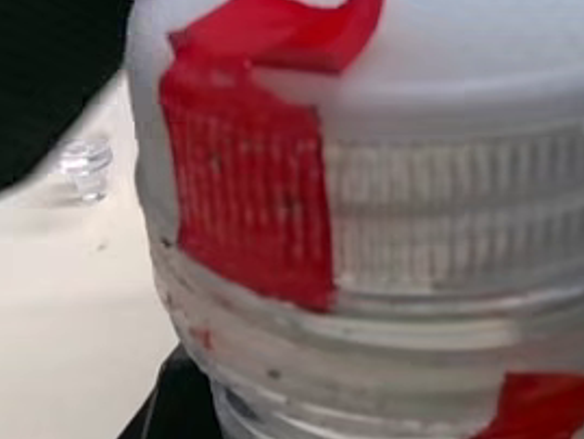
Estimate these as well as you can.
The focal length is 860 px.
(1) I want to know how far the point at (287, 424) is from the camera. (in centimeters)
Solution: approximately 5.7 cm
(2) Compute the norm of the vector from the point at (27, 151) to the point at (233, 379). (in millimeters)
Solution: approximately 30 mm
